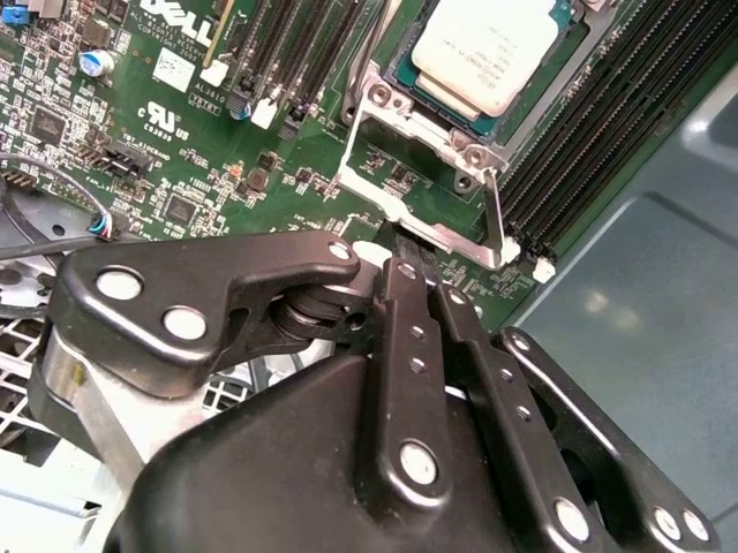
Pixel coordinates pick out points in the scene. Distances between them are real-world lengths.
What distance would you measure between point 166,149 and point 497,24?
0.449ft

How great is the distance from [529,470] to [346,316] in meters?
0.056

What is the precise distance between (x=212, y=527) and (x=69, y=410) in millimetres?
42

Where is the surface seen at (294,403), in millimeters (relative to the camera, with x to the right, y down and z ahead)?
(-11, 20, 69)

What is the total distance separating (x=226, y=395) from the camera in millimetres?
225

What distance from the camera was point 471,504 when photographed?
69 millimetres

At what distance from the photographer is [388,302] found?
10.2cm

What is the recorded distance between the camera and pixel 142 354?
0.063 metres

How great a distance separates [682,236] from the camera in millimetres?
167

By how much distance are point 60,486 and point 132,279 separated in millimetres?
147

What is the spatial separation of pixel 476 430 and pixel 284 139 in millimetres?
142

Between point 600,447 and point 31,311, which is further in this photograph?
point 31,311

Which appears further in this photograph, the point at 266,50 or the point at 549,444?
the point at 266,50

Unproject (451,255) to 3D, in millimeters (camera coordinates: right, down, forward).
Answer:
(40, -9, 216)

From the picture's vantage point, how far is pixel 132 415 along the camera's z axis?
63mm

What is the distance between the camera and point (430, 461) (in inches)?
2.48

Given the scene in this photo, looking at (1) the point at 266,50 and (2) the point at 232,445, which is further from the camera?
(1) the point at 266,50

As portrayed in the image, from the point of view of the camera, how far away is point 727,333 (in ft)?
0.454

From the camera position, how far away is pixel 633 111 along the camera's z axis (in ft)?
0.602

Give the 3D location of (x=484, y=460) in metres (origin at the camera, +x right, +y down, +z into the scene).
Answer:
(0.020, 0.032, 0.079)

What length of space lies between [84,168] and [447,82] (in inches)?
6.00

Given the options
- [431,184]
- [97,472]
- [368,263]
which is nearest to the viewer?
[368,263]

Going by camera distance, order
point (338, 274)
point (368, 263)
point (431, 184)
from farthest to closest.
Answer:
point (431, 184), point (368, 263), point (338, 274)
